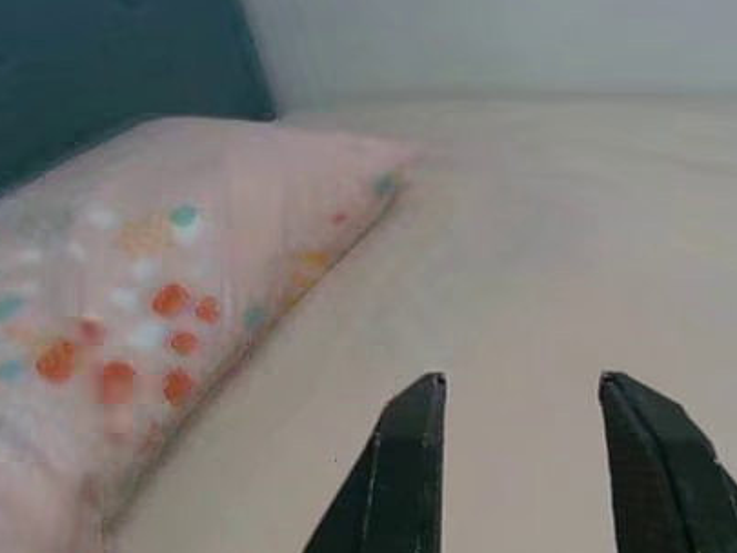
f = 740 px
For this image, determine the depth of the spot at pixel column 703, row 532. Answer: 0.070 m
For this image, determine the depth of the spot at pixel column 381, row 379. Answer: 0.654 m
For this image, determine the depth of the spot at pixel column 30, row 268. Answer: 0.659 m
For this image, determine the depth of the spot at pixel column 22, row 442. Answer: 0.546 m
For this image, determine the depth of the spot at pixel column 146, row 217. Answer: 0.719 m
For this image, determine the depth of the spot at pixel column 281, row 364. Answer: 0.706 m
